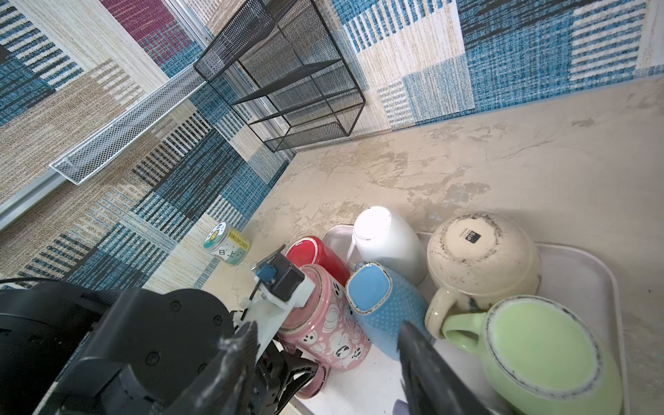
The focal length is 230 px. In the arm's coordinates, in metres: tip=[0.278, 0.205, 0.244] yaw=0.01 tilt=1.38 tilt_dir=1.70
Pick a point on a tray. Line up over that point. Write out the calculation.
Tray: pixel (579, 269)
Spot straight below the gripper: below the image
Error right in the image ≈ 0.165 m
Error up in the image ≈ 0.108 m
Image right, in the arm's axes = (cos(yaw), sin(yaw)) = (cos(0.01), sin(0.01)) = (1.000, 0.010)
Image up, in the arm's axes = (-sin(yaw), cos(yaw)) = (-0.010, 1.000)
Move = error right * image right + error up * image up = 0.165 * (1.000, 0.010) + 0.108 * (-0.010, 1.000) = (0.164, 0.110) m
New position = tip + move = (0.278, 0.205) + (0.164, 0.110) = (0.442, 0.315) m
Distance to move = sqrt(0.164^2 + 0.110^2) = 0.197 m
Already lined up (within 0.02 m)? 0.197 >= 0.02, so no
